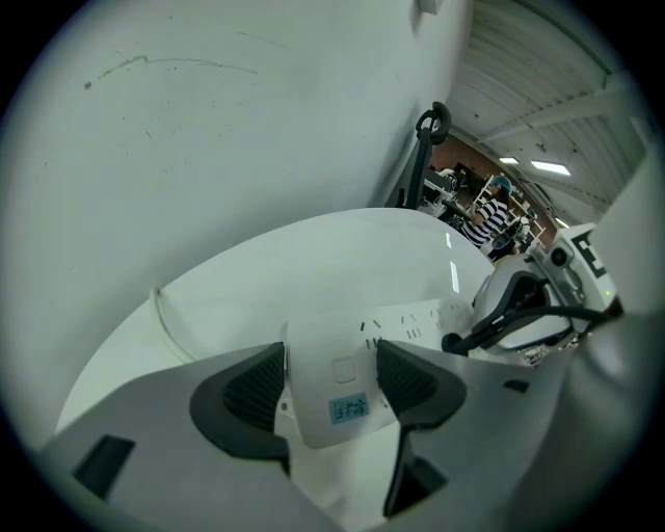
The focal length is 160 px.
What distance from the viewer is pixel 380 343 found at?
93 millimetres

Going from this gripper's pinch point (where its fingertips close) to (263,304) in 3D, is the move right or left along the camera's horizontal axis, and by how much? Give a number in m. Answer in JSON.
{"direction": "left", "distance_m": 0.077}

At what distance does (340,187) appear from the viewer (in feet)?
1.274

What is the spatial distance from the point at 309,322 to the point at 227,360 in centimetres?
5.7

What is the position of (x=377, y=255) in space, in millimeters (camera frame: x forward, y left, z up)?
(249, -73, 19)

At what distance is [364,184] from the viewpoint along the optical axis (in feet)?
1.725

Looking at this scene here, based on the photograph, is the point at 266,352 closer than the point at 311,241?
Yes

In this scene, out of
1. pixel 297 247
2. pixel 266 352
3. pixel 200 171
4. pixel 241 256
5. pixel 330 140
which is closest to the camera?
pixel 266 352

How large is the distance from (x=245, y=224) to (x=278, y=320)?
0.478ft

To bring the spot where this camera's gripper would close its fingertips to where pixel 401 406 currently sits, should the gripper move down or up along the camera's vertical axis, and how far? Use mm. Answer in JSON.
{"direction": "down", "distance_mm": 20}

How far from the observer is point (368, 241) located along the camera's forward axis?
267mm

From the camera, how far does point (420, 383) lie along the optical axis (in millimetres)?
54

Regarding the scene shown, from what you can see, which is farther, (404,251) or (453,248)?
(453,248)

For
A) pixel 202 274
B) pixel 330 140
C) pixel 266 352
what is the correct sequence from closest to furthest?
pixel 266 352 < pixel 202 274 < pixel 330 140

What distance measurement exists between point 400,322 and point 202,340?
0.169 m

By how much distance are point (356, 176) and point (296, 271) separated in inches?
15.48

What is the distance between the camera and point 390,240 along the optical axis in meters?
0.287

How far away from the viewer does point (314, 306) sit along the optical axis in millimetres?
163

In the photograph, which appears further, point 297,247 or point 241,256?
point 297,247

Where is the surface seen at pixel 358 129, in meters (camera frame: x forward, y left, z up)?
(0.284, -0.059, 0.311)

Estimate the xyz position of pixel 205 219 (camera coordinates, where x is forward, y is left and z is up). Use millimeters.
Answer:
(143, 143, 53)

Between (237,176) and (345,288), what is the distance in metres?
0.185

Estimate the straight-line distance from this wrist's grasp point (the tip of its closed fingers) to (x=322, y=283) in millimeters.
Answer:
85

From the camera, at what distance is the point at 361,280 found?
205mm

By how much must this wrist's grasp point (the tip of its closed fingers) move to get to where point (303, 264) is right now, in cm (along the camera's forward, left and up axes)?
(8.5, 4.5, 5.7)

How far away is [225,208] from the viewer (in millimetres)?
160

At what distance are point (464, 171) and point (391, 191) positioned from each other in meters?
5.274
